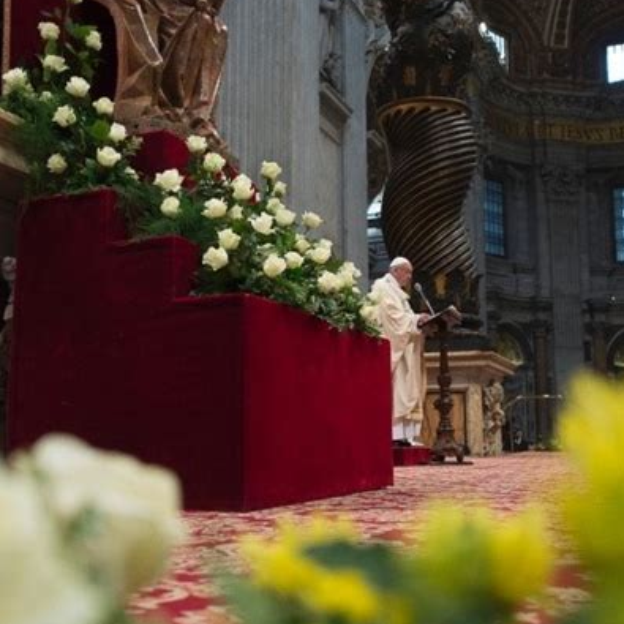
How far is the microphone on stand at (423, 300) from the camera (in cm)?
733.2
